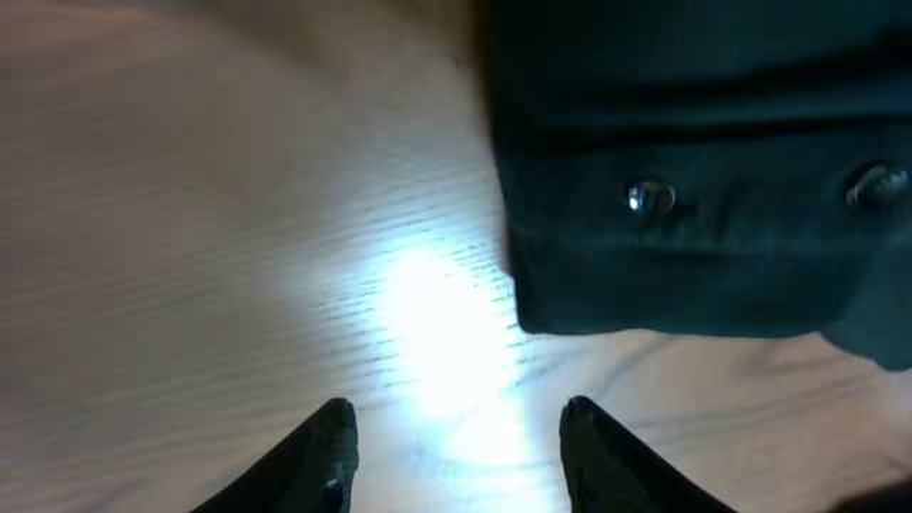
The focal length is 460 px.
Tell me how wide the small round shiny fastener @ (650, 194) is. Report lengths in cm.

1.8

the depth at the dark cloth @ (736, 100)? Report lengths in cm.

16.3

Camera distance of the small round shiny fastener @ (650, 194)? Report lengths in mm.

166

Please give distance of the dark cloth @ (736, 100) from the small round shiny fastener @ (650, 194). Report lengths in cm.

4.4

